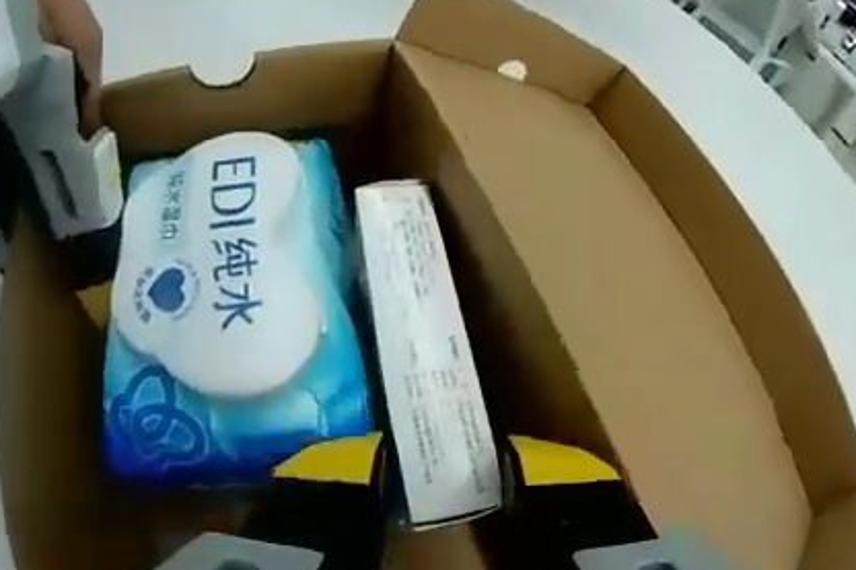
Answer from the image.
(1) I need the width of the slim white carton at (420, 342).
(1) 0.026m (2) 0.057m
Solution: (1) 0.026m
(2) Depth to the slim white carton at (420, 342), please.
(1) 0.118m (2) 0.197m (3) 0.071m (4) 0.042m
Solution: (1) 0.118m
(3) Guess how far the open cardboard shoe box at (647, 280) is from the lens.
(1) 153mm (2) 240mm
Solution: (1) 153mm
